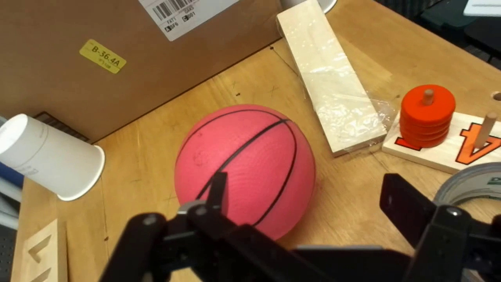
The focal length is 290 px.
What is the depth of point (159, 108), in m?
0.443
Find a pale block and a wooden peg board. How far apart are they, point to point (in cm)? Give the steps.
Pale block: pixel (348, 116), depth ≈ 28.5 cm
Wooden peg board: pixel (455, 155), depth ≈ 23.5 cm
Gap in the image plane ≈ 7.9 cm
Depth gap = 28.5 − 23.5 = 5.0 cm
Total distance = √(gap in the image plane² + depth gap²) = √(7.9² + 5.0²) = 9.3 cm
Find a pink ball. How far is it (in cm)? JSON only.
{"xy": [245, 142], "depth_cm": 19.1}
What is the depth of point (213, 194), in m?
0.131
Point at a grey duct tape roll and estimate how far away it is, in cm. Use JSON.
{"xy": [474, 183], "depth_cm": 20.2}
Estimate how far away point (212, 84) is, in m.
0.422
